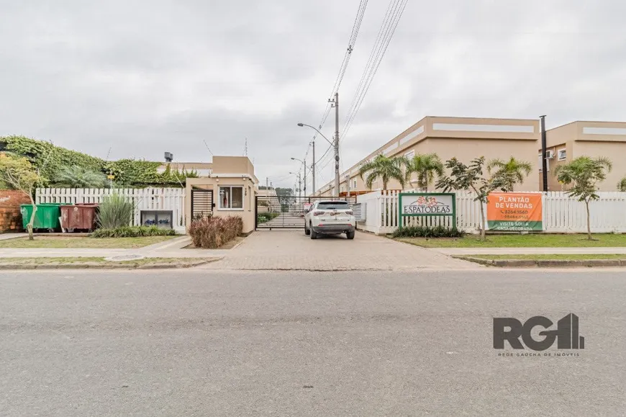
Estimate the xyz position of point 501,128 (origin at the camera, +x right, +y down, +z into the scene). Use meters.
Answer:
(14.88, -6.29, 29.78)

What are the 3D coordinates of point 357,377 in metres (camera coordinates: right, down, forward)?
(0.40, 1.48, 3.33)

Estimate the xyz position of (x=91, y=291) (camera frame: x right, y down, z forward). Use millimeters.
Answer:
(-3838, 1435, 6559)

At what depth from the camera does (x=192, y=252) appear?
11336mm

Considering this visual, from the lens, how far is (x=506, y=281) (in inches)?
298

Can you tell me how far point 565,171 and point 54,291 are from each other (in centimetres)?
2031

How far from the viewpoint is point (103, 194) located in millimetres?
18500

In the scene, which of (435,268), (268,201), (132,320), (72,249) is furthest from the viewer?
(268,201)

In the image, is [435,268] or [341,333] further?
[435,268]

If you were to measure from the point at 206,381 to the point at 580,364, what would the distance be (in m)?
3.50

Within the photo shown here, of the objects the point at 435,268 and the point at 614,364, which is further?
the point at 435,268

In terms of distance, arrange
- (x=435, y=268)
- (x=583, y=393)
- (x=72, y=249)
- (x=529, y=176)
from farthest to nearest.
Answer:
(x=529, y=176), (x=72, y=249), (x=435, y=268), (x=583, y=393)

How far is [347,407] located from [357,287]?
13.7 ft

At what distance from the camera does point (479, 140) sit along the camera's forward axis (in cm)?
2959

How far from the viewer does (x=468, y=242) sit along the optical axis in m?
14.6

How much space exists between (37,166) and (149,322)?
19.8 m

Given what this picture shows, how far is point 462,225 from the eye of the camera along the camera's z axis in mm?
18062

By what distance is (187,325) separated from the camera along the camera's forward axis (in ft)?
15.6

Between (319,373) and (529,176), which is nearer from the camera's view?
(319,373)

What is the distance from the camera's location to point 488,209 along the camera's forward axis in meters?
17.9

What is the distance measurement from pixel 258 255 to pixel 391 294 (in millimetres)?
5522

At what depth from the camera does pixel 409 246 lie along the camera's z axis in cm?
1364

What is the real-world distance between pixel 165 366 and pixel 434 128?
2849cm
